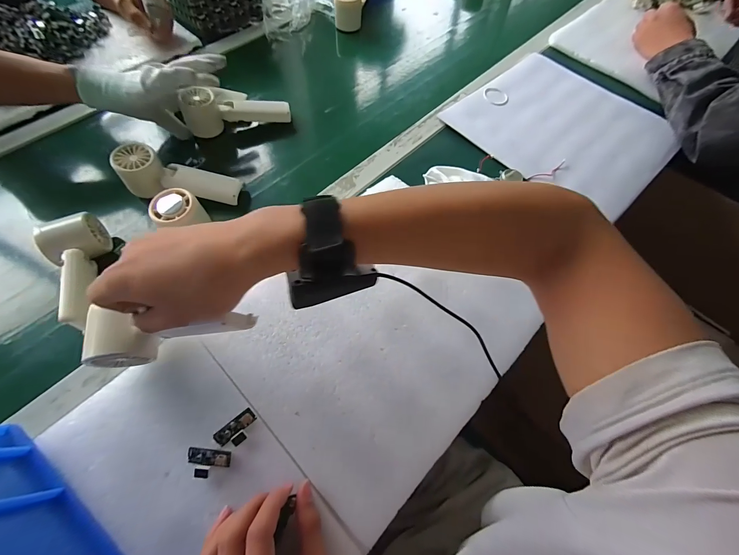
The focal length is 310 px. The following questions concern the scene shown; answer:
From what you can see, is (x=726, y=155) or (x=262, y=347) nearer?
(x=262, y=347)

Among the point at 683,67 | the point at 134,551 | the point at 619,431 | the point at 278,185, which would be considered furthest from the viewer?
the point at 683,67

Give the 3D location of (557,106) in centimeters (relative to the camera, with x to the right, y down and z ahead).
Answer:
(34.8, -31.6, 58.1)

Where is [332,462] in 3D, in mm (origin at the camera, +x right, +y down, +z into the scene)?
(-34, 170, 291)

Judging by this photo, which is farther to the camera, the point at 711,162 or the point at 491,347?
the point at 711,162

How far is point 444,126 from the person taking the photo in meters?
0.550

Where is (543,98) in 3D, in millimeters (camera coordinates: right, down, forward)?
(327, -337, 592)

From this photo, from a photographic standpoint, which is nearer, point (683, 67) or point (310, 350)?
point (310, 350)

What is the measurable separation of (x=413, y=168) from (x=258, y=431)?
0.419m

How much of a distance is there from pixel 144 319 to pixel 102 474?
0.173 m

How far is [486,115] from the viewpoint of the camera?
1.822 ft

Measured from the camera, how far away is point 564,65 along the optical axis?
2.158ft

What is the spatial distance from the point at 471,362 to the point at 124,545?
1.121 ft

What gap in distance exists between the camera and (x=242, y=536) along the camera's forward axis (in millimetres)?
232

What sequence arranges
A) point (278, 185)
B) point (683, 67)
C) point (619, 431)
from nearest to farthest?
point (619, 431), point (278, 185), point (683, 67)

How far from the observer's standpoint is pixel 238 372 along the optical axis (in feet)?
1.060

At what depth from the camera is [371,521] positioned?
0.273 metres

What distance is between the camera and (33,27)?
55.4cm

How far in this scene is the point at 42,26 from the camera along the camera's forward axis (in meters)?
0.562

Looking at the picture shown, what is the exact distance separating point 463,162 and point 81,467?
0.592m

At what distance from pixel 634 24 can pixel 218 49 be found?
89.8 centimetres

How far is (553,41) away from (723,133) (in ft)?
1.224

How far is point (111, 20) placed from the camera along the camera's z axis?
25.69 inches
